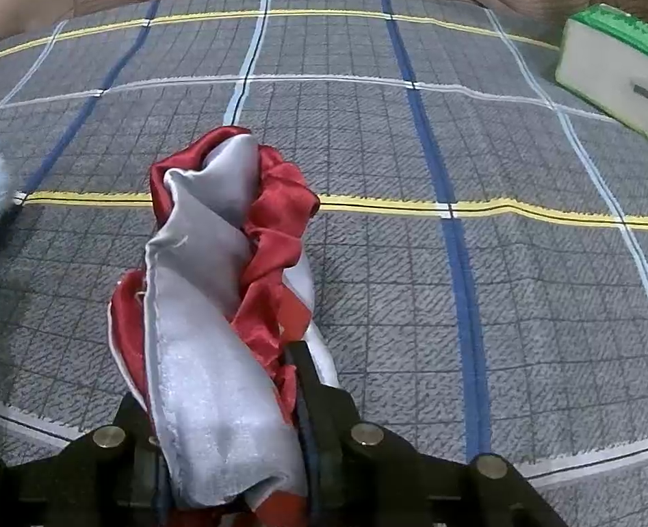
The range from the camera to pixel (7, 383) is 116 mm.
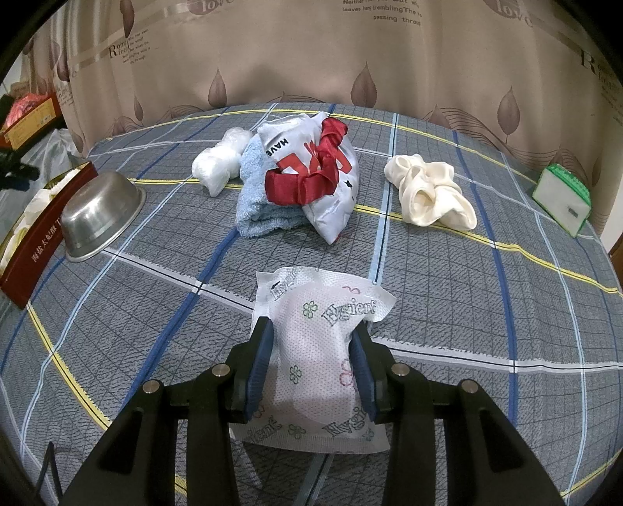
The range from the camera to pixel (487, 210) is 197 mm.
